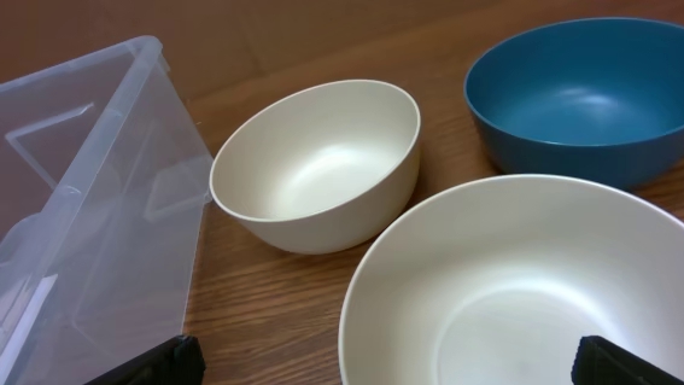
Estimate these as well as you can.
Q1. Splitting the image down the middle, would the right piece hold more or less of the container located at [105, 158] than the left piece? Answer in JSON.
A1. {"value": "less"}

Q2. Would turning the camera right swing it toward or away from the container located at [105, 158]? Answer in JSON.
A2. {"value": "away from"}

